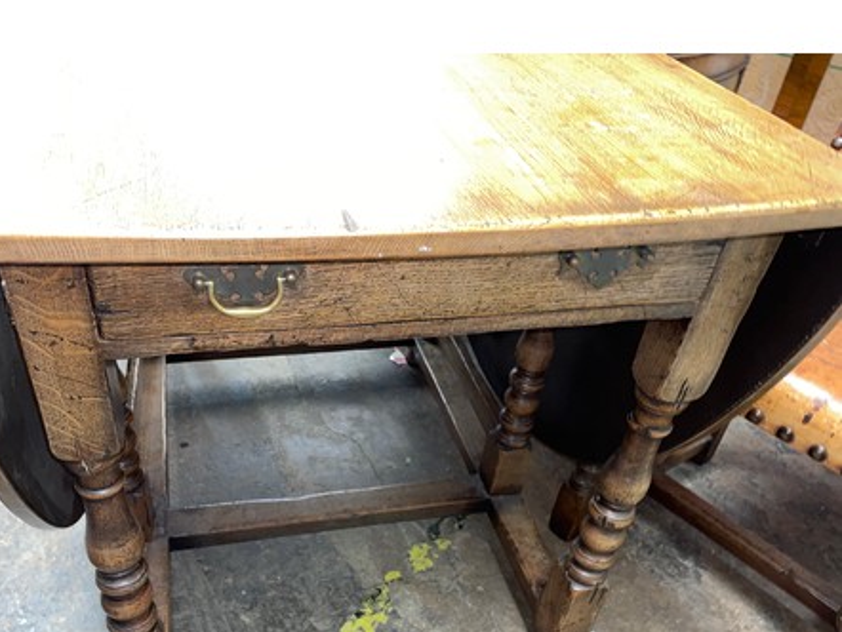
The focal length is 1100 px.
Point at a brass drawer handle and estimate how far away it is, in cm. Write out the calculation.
Location: (240, 290)
Edge pixels: (187, 280), (292, 286)
Size in the image = √((292 - 187)² + (286 - 280)²) = 105 px
Physical size ≈ 9.5 cm
Distance from the camera = focal length × physical size / size in the image = 1100 × 9.5 / 105 = 99.5 cm
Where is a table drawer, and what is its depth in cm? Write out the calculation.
Location: (393, 290)
Edge pixels: (96, 307), (707, 278)
Size in the image = √((707 - 96)² + (307 - 278)²) = 612 px
Physical size ≈ 58.3 cm
Distance from the camera = focal length × physical size / size in the image = 1100 × 58.3 / 612 = 104.8 cm
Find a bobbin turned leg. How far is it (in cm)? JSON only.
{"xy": [98, 473], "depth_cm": 113.3}
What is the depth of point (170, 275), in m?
0.993
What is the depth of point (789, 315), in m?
1.257
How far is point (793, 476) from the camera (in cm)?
191.6
